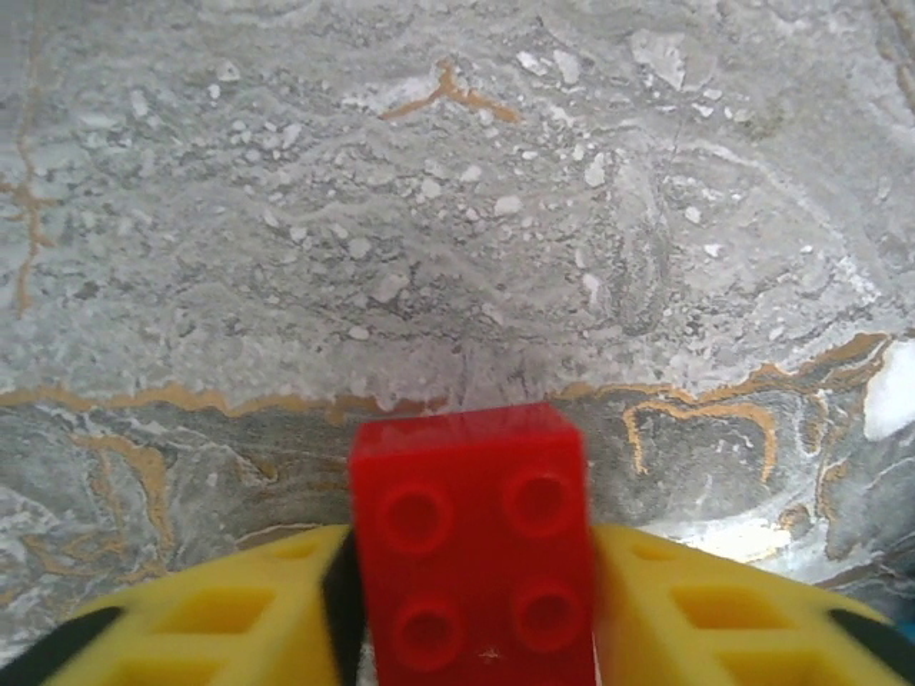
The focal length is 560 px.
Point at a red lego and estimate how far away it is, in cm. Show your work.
Position in the image: (472, 550)
Endpoints: (360, 563), (590, 542)
Span in pixels = √((590 − 360)² + (563 − 542)²) = 231 px
Physical span ≈ 3.2 cm
Depth = focal length × physical span / span in pixels = 560 × 3.2 / 231 = 7.8 cm
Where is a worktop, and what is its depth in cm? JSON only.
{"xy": [429, 215], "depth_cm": 8.9}
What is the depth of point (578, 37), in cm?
8.9
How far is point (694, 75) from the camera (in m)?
0.092
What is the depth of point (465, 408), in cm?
9.3
